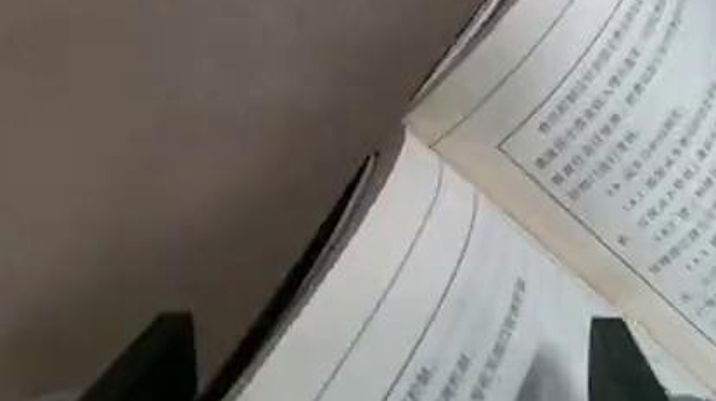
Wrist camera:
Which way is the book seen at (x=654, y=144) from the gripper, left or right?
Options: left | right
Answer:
right
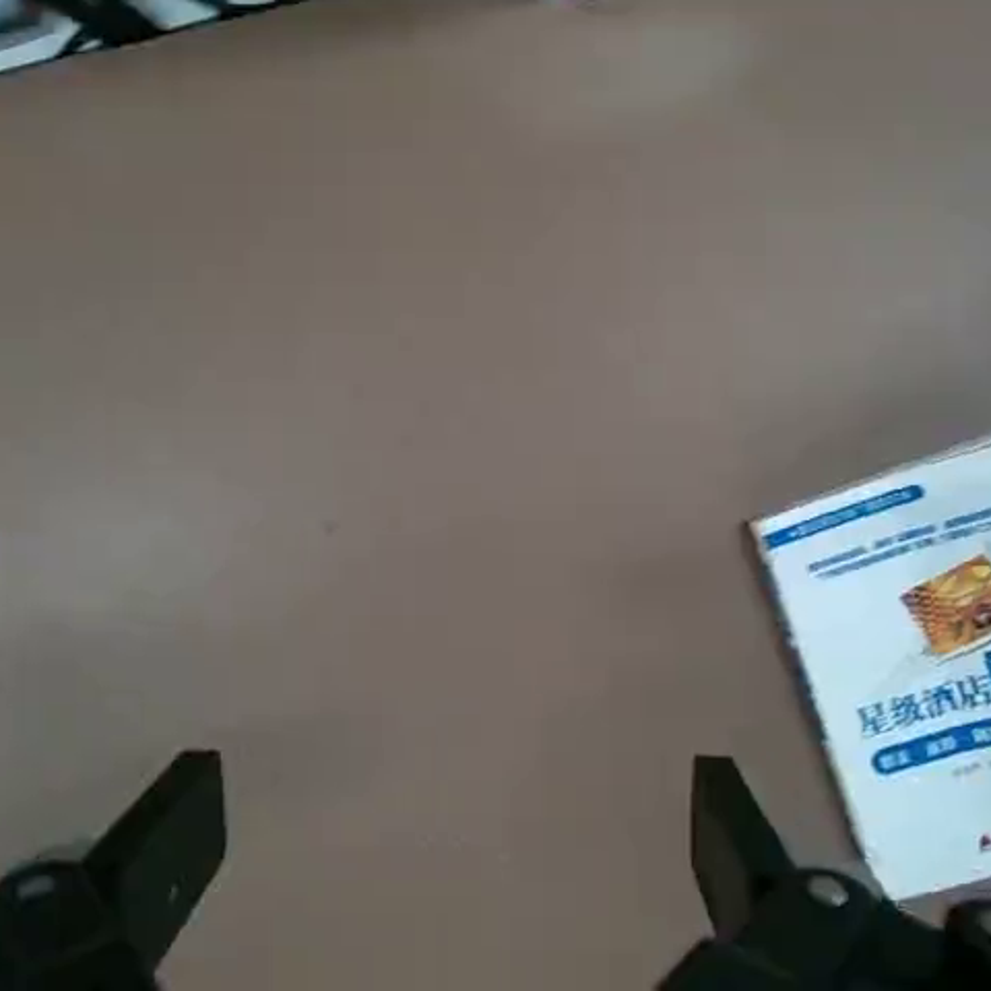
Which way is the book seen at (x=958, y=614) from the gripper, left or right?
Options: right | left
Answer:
right
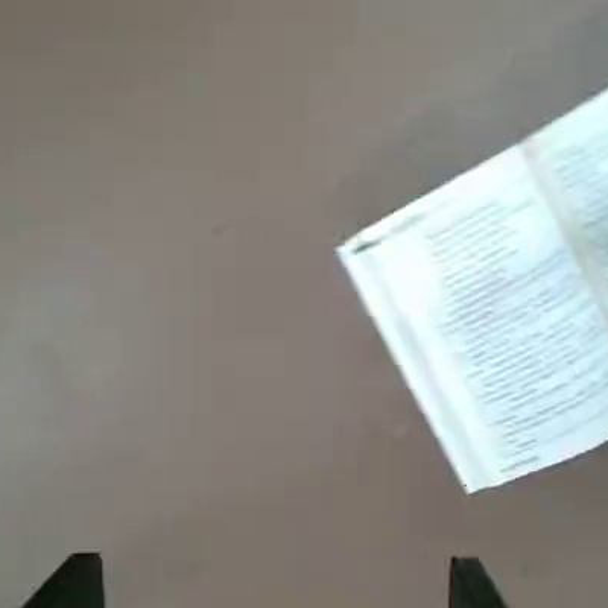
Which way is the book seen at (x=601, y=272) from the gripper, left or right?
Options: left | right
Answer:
right
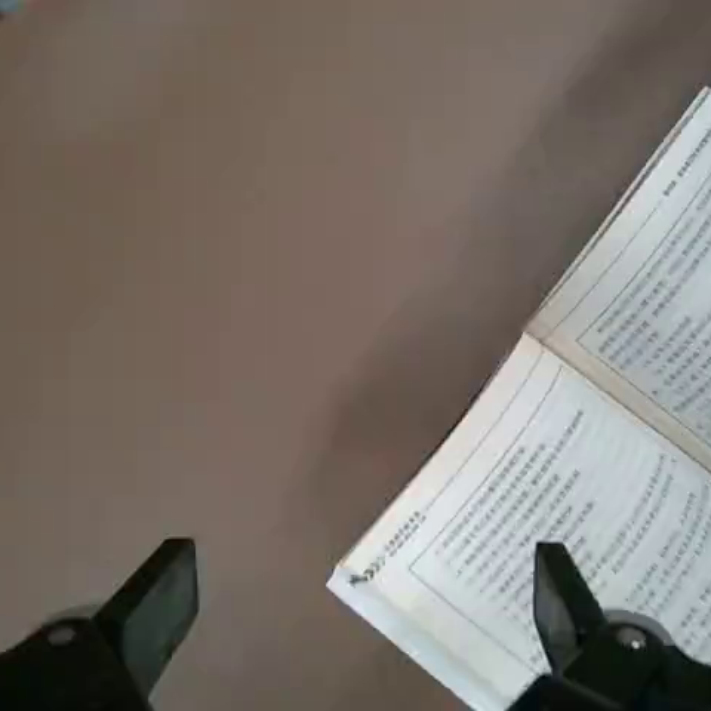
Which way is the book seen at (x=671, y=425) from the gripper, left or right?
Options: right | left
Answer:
right
